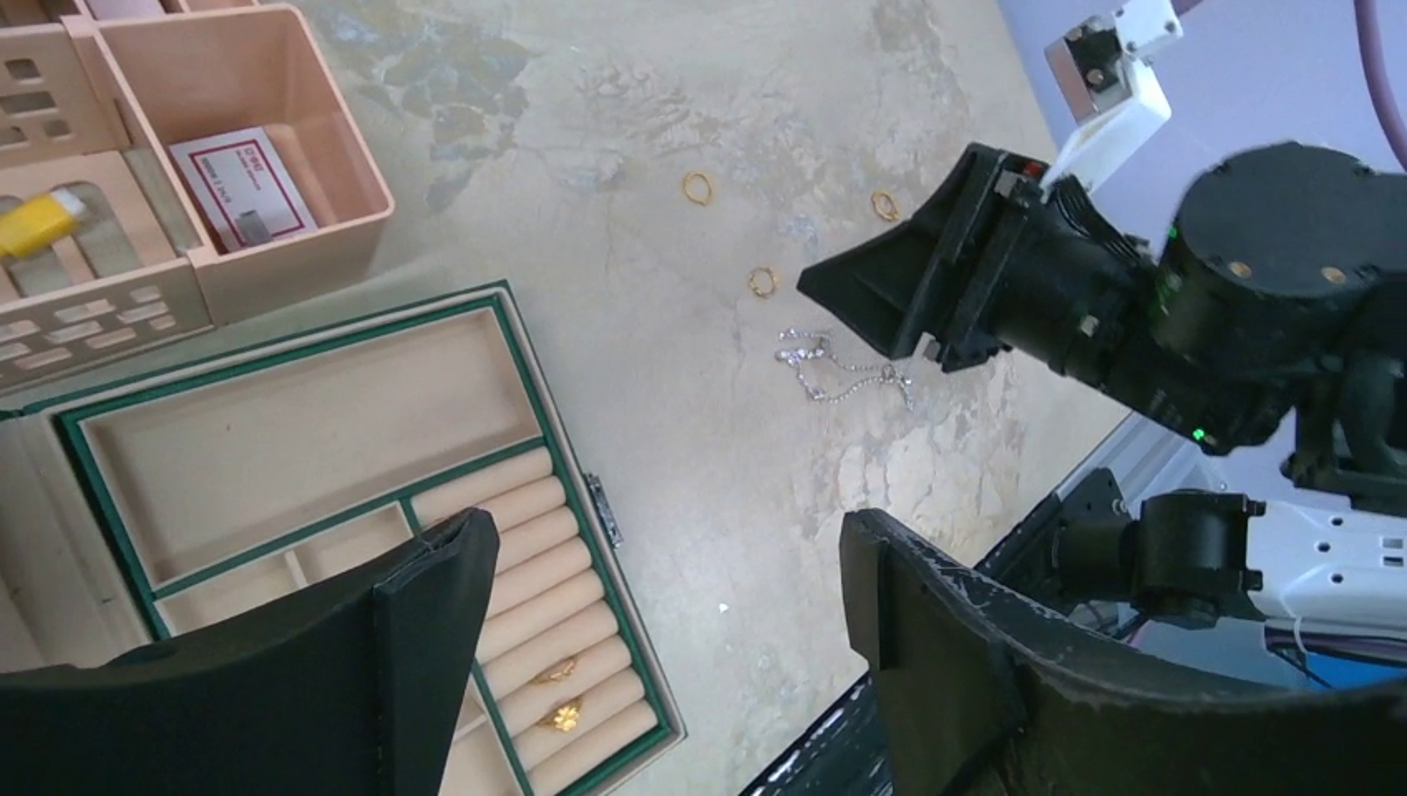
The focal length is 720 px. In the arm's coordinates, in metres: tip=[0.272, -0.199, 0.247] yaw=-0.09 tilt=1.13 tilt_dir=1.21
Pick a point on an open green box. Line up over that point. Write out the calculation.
Open green box: pixel (498, 314)
Going straight down, the gripper lands at: (453, 548)
Gap right in the image ≈ -0.002 m
Gap up in the image ≈ 0.100 m
Image right, in the arm's axes = (cos(yaw), sin(yaw)) = (cos(-0.09), sin(-0.09)) = (0.996, -0.090)
Image up, in the arm's axes = (-sin(yaw), cos(yaw)) = (0.090, 0.996)
Move = gap right * image right + gap up * image up = -0.002 * (0.996, -0.090) + 0.100 * (0.090, 0.996) = (0.007, 0.100) m
New position = tip + move = (0.272, -0.199) + (0.007, 0.100) = (0.279, -0.099) m
Distance to move = sqrt(0.007^2 + 0.100^2) = 0.100 m
Lined up to begin with (within 0.02 m)? 0.100 >= 0.02, so no
